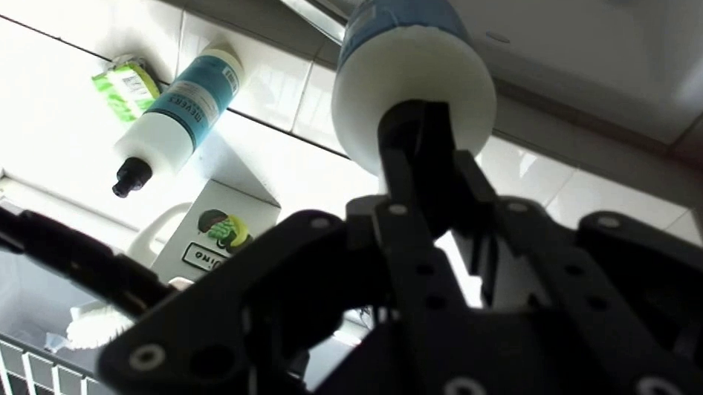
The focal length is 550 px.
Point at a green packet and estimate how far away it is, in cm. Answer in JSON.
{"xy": [126, 87], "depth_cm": 65.0}
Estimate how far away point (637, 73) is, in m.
0.613
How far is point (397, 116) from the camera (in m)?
0.181
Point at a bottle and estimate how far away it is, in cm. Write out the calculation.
Pixel: (156, 147)
Endpoints: (153, 103), (197, 146)
Apparent span = √((197 - 153)² + (146 - 103)²) = 62 px
Physical span ≈ 5.8 cm
Depth = focal length × physical span / apparent span = 550 × 5.8 / 62 = 51.5 cm
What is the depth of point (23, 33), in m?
0.677
